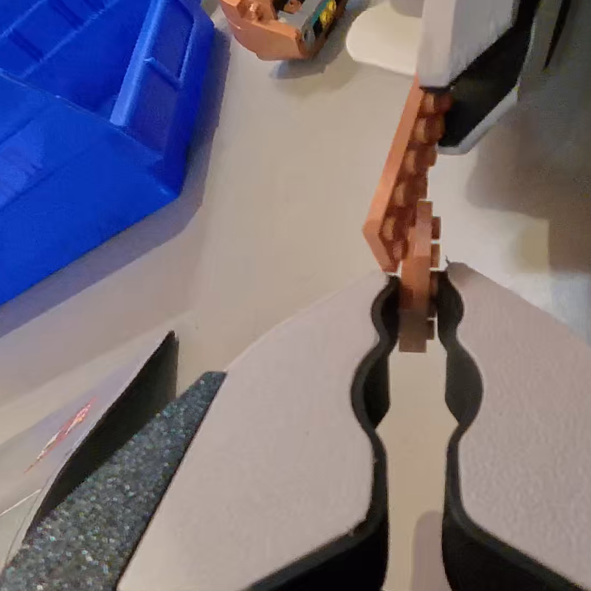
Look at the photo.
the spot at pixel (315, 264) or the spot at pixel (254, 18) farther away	spot at pixel (254, 18)
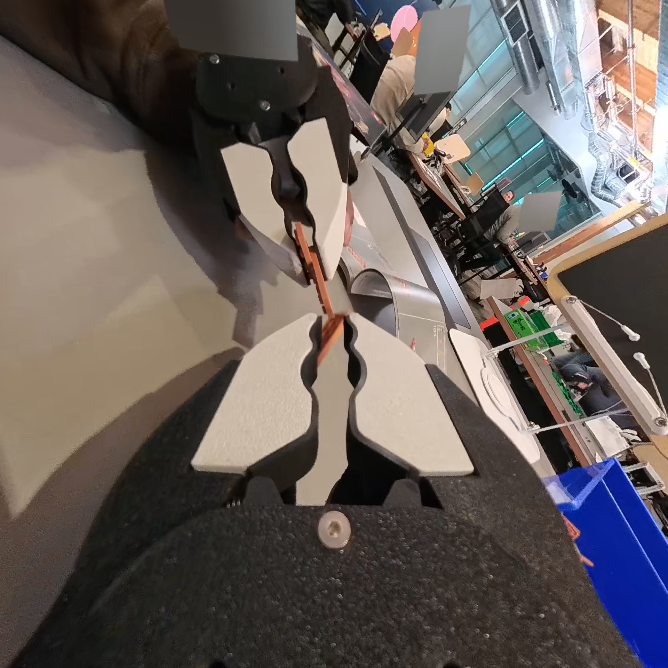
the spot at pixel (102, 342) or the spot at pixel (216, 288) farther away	spot at pixel (216, 288)
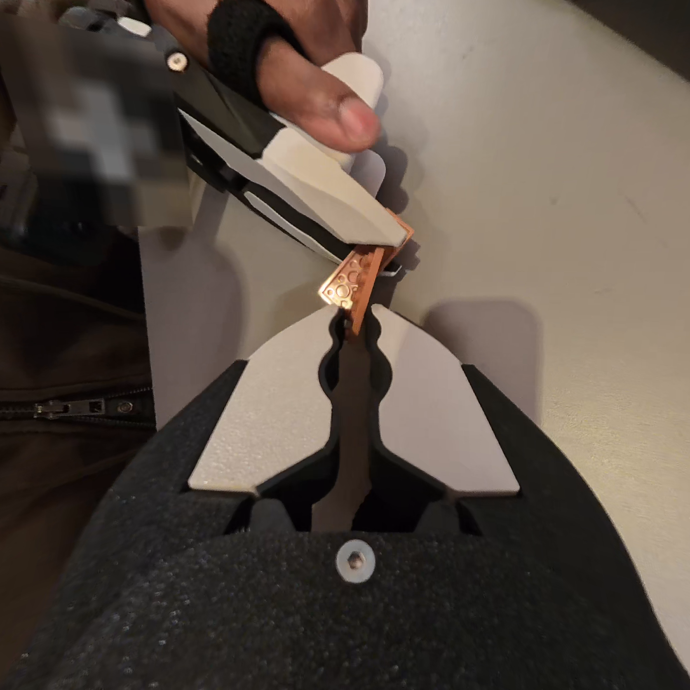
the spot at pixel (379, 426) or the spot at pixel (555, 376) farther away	spot at pixel (555, 376)
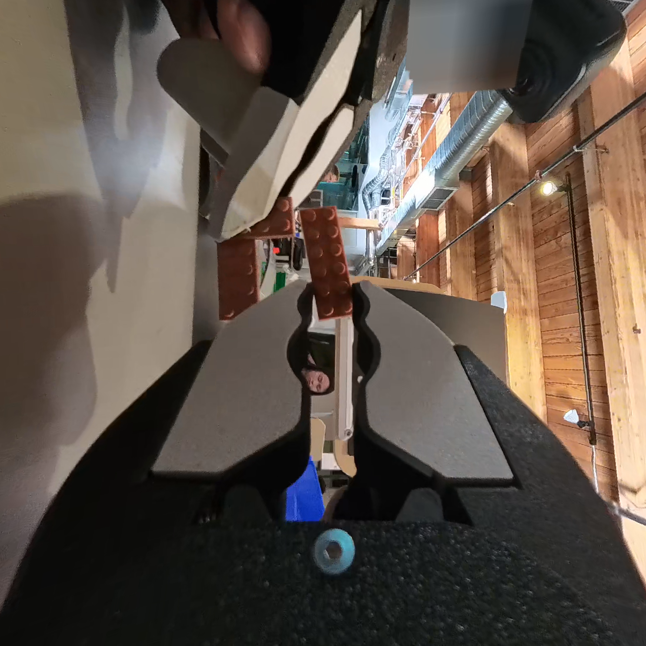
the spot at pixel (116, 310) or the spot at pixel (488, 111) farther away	spot at pixel (488, 111)
